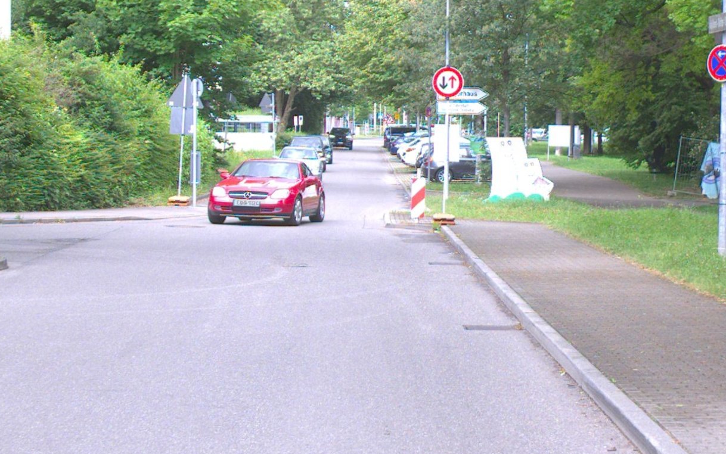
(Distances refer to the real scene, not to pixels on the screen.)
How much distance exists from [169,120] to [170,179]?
1410mm

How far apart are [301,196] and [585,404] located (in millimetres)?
26787

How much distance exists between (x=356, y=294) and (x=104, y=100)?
22.3 meters

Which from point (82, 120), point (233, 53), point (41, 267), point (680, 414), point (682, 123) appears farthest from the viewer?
point (682, 123)

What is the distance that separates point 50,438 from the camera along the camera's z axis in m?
10.8

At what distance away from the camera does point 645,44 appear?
64671mm

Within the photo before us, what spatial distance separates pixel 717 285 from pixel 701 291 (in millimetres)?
177

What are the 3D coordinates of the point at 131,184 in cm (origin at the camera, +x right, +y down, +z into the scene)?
(-500, -90, 4428)

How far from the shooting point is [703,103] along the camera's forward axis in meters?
76.0

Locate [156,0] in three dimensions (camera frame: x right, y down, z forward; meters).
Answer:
(-6.09, -6.64, 60.32)

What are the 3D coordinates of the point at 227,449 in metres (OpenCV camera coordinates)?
(-0.69, 1.13, 10.45)

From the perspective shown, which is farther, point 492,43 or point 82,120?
point 492,43

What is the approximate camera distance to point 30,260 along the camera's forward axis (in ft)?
86.0

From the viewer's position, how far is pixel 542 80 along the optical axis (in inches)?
2179

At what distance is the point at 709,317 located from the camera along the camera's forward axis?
17485mm

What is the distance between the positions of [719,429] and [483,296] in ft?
35.8

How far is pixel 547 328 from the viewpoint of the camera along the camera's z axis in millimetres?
17139

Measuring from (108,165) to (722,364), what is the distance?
97.5 ft

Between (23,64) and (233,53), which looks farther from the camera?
(233,53)

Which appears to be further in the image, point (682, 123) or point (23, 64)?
point (682, 123)

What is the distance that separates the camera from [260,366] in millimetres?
14653

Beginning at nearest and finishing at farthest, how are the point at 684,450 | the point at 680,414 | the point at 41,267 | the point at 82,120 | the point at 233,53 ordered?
the point at 684,450, the point at 680,414, the point at 41,267, the point at 82,120, the point at 233,53

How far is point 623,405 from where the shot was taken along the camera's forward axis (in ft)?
38.2
